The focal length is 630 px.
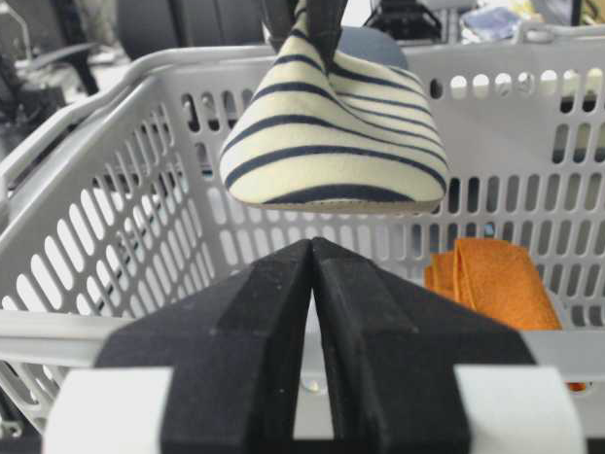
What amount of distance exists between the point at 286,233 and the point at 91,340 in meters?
0.269

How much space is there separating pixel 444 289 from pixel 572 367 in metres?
0.234

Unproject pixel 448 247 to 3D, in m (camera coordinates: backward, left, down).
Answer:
(-0.474, -0.110, 0.015)

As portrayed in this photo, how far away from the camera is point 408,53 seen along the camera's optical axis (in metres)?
0.406

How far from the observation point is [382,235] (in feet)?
1.542

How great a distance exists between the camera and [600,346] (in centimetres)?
19.4

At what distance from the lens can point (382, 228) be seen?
0.467 meters

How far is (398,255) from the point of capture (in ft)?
1.565

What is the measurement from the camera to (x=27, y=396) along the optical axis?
26.4cm

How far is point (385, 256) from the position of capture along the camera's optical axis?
1.568 feet

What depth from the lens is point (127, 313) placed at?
372 mm

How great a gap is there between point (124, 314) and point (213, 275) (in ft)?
0.462

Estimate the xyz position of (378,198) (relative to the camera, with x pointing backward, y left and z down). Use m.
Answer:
(-0.236, -0.028, -0.011)

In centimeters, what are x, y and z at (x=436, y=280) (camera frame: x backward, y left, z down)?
(-43.5, -9.2, 3.7)

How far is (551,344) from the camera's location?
19.7 cm
